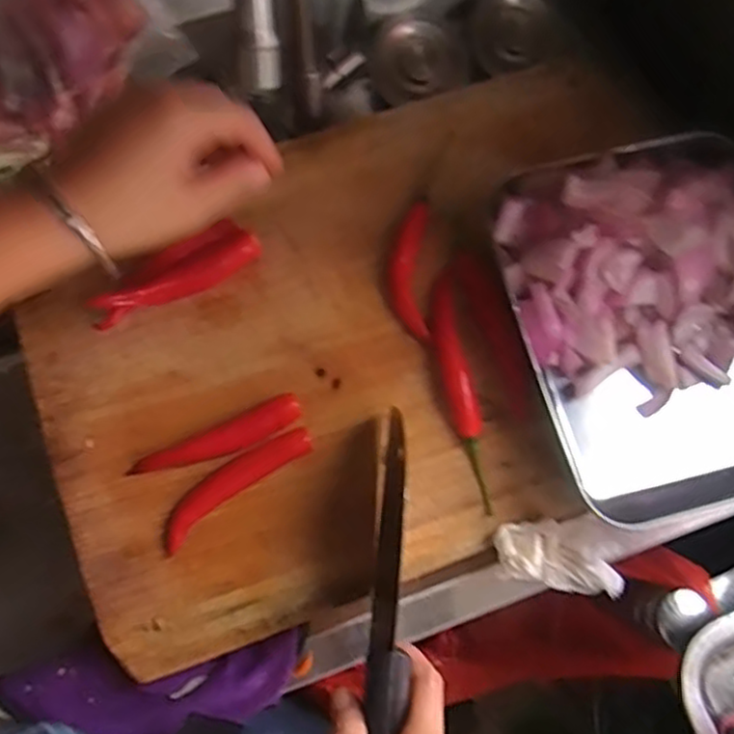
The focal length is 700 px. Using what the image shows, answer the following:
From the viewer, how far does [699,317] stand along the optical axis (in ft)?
1.56

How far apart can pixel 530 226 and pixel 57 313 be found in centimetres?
33.4

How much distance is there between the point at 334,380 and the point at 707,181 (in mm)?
293

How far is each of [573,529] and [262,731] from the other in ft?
1.15

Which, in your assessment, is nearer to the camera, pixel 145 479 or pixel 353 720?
pixel 353 720

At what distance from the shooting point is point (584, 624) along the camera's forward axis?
2.092ft

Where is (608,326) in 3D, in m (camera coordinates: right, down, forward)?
(0.162, -0.027, 0.470)

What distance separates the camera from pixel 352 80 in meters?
0.59

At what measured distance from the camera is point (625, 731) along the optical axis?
65.9cm

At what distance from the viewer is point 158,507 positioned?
1.520ft

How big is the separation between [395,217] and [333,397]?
5.57 inches

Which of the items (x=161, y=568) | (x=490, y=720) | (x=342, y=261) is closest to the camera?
(x=161, y=568)

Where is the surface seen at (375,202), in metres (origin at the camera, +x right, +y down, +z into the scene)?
(0.006, -0.123, 0.520)

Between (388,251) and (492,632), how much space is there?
41.3 cm

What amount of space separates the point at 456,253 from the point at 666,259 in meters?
0.14

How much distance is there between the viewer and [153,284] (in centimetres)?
48.5

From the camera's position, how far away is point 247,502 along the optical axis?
46.9 centimetres

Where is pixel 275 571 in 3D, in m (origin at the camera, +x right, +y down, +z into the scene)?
(-0.060, 0.134, 0.458)

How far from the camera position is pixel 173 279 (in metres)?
0.49

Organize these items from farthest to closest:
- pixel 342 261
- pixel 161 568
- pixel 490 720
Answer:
pixel 490 720, pixel 342 261, pixel 161 568

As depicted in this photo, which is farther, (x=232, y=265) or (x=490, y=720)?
(x=490, y=720)

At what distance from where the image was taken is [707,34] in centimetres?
53.7

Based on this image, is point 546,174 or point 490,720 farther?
point 490,720
